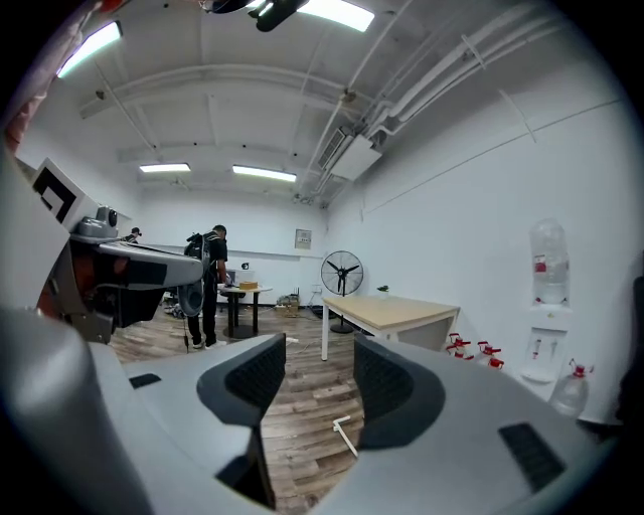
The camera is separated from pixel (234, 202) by 3.48 m.
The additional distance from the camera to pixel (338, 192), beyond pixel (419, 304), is 2.27 m.
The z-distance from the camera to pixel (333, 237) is 3.80 m.
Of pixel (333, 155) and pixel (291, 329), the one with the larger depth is pixel (291, 329).
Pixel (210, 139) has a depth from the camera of 2.00 m.
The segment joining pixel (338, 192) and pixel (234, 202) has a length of 2.67 m.
